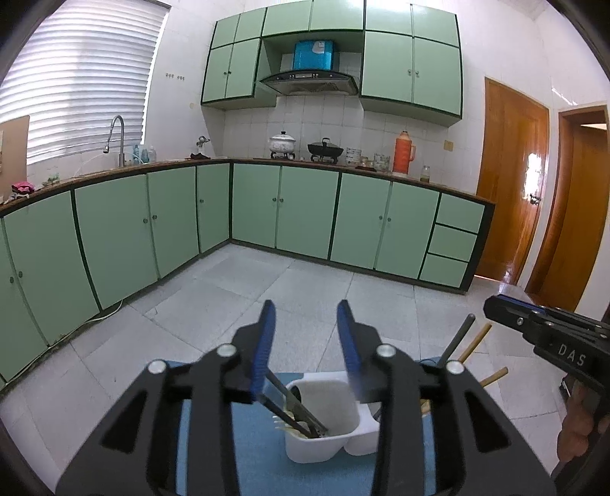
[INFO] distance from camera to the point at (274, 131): 217.9 centimeters
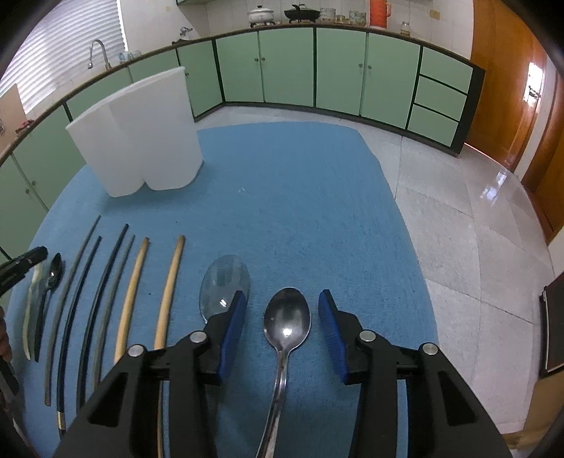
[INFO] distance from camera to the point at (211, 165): 23.6 centimeters
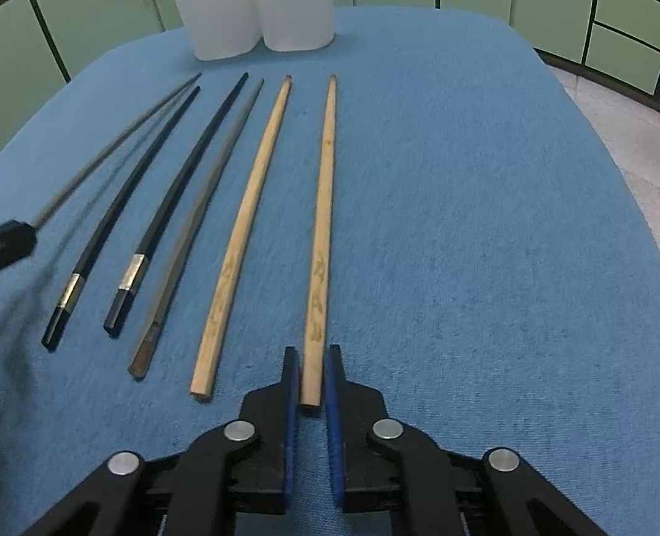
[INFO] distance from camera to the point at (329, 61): 28.5 centimeters
